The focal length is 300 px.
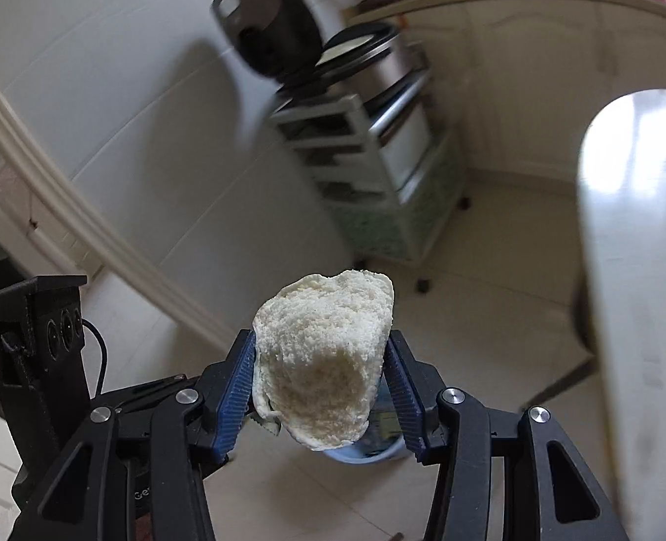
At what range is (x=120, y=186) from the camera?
52.2 cm

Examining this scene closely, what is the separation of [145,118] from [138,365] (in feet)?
4.651

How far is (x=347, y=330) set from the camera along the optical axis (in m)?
0.101

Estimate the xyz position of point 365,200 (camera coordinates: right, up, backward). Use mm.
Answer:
(91, 190, -816)

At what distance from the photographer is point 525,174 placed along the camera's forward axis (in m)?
0.903

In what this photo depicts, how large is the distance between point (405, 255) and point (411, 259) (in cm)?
2.2

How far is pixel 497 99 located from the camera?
748 millimetres

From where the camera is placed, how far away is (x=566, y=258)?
75.0 cm

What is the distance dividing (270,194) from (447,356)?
0.670 meters

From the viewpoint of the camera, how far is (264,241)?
0.834 m

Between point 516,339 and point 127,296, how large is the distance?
8.038 feet

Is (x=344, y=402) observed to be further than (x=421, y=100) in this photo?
No

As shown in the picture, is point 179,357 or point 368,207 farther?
point 179,357

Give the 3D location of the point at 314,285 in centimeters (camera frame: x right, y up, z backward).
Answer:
(-0.8, -0.6, -12.8)

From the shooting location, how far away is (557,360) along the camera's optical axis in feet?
2.026

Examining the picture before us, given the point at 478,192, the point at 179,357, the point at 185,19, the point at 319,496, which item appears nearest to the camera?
the point at 185,19

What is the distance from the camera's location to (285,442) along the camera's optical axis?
0.839m

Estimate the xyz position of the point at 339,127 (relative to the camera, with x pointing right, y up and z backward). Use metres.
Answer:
(0.017, 0.320, -0.629)

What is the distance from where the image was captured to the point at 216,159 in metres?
0.670

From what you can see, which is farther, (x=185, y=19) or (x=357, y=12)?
(x=357, y=12)

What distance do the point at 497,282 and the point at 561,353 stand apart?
0.998ft

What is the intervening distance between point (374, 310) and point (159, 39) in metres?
0.766

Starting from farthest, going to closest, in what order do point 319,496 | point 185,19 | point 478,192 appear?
point 478,192
point 319,496
point 185,19
